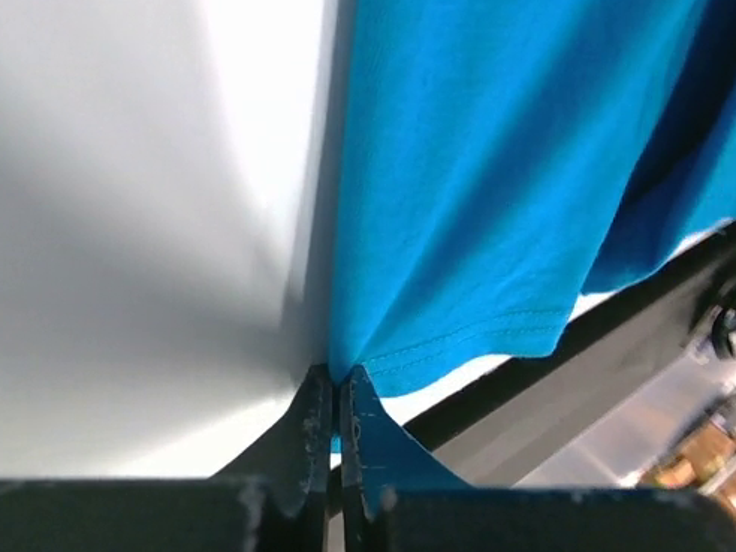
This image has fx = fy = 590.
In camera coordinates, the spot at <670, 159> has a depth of 20 cm.
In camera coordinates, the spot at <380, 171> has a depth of 12 cm.
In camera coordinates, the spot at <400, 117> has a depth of 11 cm.
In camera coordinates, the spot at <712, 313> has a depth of 37 cm.
